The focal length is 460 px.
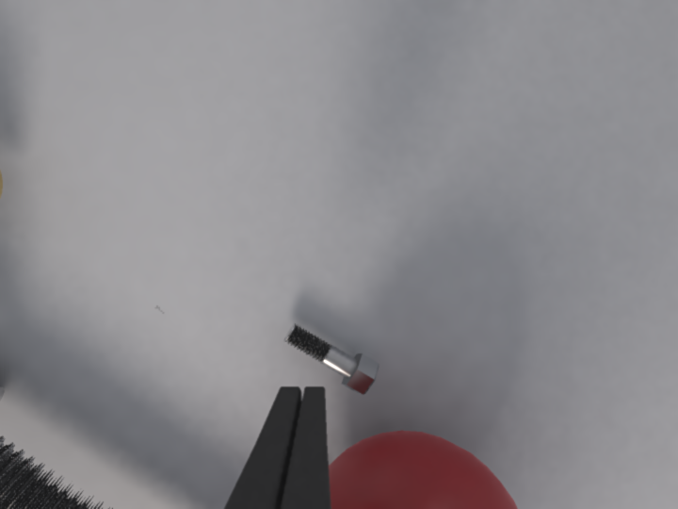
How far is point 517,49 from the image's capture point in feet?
0.363

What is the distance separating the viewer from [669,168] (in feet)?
0.381

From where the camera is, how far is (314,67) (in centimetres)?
11.3

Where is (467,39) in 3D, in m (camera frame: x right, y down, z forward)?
(0.031, -0.052, 0.110)

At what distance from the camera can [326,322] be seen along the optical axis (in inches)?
5.04

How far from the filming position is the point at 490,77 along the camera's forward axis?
0.112 meters

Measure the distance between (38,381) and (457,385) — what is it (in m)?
0.122

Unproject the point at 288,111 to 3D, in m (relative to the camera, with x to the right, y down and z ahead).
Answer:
(-0.013, -0.036, 0.115)

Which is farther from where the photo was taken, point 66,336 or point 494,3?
point 66,336

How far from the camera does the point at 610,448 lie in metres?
0.135

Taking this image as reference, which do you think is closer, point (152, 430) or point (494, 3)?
point (494, 3)

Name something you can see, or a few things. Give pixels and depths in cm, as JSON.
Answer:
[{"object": "bolt", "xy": [336, 359], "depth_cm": 12.3}]

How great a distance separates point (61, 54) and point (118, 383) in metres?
0.090

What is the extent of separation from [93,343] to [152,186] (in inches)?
1.95

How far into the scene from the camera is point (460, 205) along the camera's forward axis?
120 mm

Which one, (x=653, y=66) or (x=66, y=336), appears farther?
(x=66, y=336)

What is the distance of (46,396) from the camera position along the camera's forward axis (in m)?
0.136
